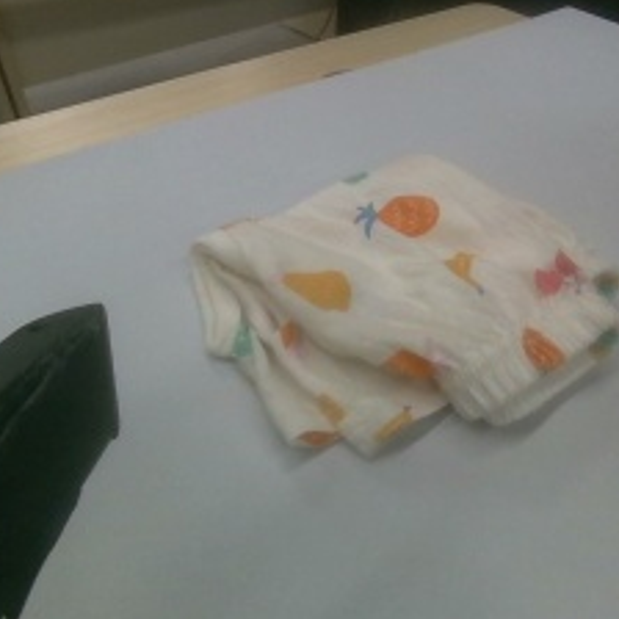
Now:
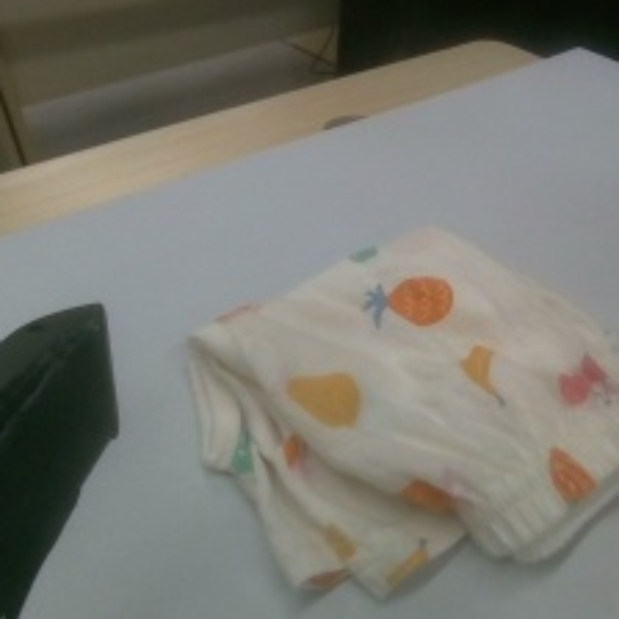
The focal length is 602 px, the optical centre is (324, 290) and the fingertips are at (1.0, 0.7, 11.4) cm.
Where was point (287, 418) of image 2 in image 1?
[284, 305]
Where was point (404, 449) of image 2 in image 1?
[390, 327]
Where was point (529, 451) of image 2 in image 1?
[504, 329]
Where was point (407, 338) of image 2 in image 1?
[396, 246]
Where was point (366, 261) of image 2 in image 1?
[358, 182]
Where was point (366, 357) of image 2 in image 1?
[357, 261]
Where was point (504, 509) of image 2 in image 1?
[480, 374]
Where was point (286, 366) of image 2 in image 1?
[282, 262]
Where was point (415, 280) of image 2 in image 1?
[404, 198]
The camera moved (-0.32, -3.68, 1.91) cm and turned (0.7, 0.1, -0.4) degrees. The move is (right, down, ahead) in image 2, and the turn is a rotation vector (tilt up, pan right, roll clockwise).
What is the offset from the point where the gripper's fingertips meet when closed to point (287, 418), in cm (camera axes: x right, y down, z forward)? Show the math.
Match in image 1: (284, 305)
Lens distortion: small
Corrected for the turn = (284, 305) rotated by (-0.7, -0.1, 0.4) degrees = (283, 312)
Parallax in y = 312 − 418 = -106 px
Pixels from centre = 312 − 290 = 22 px
Depth = (focal length × move down − pixels from centre × move ahead) ÷ parallax = (602 × (-3.68) − 22 × 1.91) ÷ (-106) = (-2215.36 − 42.02) ÷ (-106) = -2257.38 ÷ (-106) = 21.3 cm
Right of the camera = (x − centre x) × depth ÷ focal length = (287 − 324) × 21.3 ÷ 602 = -1.3 cm
Down from the camera = (y − centre y) × depth ÷ focal length = (418 − 290) × 21.3 ÷ 602 = 4.5 cm
From the fingertips = (right, down, depth) − fingertips = (-1.3, 4.5, 21.3) − (1.0, 0.7, 11.4) = (-2.3, 3.8, 9.9) cm
Would closing now pinch that exact spot? no
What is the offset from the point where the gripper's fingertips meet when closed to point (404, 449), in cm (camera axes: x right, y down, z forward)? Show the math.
Match in image 1: (390, 327)
Lens distortion: small
Corrected for the turn = (390, 327) rotated by (-0.7, -0.1, 0.4) degrees = (389, 335)
Parallax in y = 335 − 449 = -114 px
Pixels from centre = 335 − 290 = 45 px
Depth = (focal length × move down − pixels from centre × move ahead) ÷ parallax = (602 × (-3.68) − 45 × 1.91) ÷ (-114) = (-2215.36 − 85.95) ÷ (-114) = -2301.31 ÷ (-114) = 20.2 cm
Right of the camera = (x − centre x) × depth ÷ focal length = (404 − 324) × 20.2 ÷ 602 = 2.7 cm
Down from the camera = (y − centre y) × depth ÷ focal length = (449 − 290) × 20.2 ÷ 602 = 5.3 cm
From the fingertips = (right, down, depth) − fingertips = (2.7, 5.3, 20.2) − (1.0, 0.7, 11.4) = (1.7, 4.6, 8.8) cm
Would closing now pinch that exact spot? no
